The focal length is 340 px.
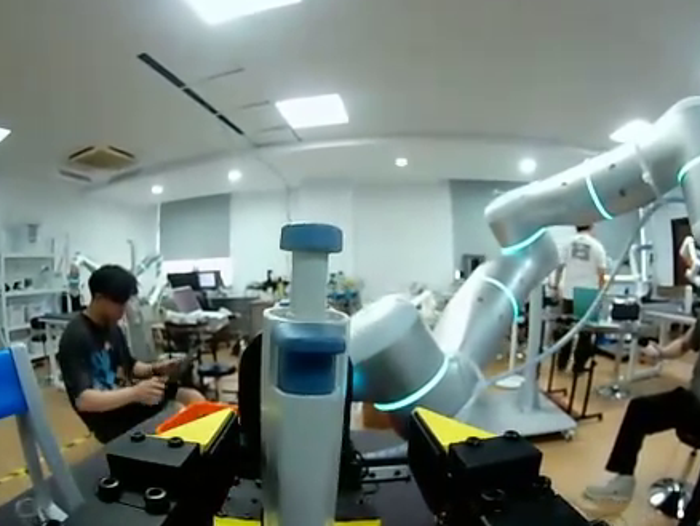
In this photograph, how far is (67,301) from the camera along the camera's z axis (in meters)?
3.574

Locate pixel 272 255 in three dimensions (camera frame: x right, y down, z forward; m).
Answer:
(-1.264, -0.137, 5.471)

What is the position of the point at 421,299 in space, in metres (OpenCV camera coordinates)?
(0.513, 0.260, 2.397)

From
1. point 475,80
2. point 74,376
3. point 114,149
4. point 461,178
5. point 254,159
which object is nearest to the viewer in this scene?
point 74,376

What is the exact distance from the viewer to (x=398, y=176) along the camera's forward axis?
5153 millimetres

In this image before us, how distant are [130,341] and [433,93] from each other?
350.3 cm

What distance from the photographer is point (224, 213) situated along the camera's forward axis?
5590mm

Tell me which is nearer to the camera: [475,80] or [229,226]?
[475,80]

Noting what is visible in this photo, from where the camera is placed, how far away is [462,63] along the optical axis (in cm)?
217.2

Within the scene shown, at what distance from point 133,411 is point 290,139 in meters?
3.348

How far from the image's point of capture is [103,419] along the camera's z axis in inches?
42.12

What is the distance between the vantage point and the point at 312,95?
8.957 ft

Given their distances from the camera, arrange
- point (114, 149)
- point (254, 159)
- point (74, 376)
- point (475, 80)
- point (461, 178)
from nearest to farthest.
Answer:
point (74, 376) < point (475, 80) < point (114, 149) < point (254, 159) < point (461, 178)

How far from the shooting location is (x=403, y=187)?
531.5 cm

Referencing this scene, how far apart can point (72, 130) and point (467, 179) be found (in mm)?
5462

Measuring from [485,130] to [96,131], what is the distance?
4.169 m

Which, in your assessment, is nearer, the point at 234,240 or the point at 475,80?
the point at 475,80

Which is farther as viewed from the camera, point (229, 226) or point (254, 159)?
point (229, 226)

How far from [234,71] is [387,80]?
4.027ft

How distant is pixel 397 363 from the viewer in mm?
327

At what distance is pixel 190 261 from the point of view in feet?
18.408

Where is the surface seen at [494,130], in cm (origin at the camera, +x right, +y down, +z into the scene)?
(165.5, -151.6, 340.6)

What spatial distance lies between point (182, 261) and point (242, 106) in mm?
3765
